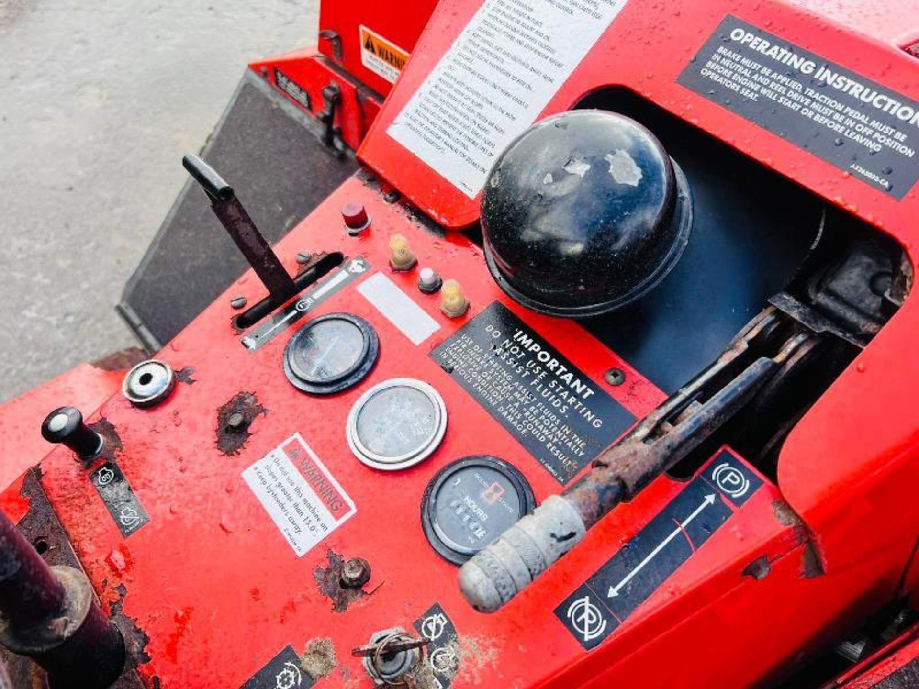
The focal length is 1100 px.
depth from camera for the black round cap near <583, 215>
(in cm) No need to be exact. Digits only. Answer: 68
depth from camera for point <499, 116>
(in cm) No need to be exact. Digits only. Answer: 83
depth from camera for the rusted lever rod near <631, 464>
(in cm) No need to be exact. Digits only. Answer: 63
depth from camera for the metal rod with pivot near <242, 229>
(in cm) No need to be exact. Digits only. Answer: 77
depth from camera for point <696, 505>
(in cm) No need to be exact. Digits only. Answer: 66
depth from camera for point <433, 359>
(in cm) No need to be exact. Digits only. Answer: 76
